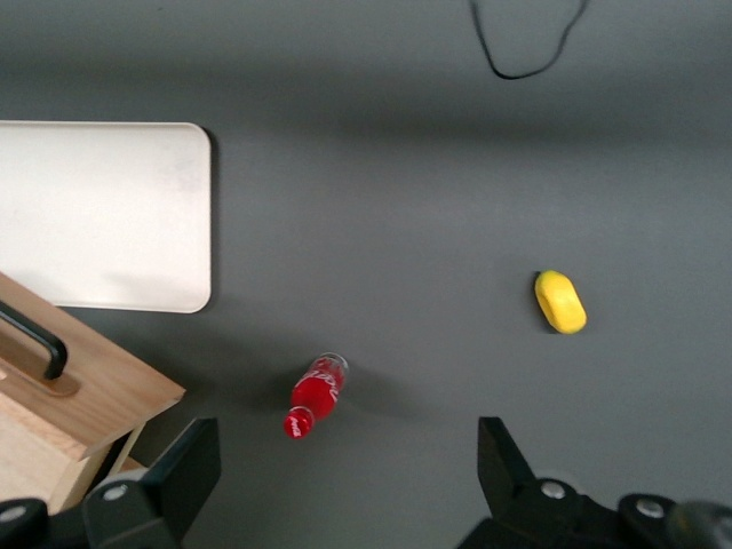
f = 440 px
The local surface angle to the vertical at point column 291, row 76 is 90 degrees.
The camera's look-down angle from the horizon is 82 degrees.
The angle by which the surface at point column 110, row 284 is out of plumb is 90 degrees.
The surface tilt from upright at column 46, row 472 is 74 degrees.
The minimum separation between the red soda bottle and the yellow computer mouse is 27.1 centimeters.
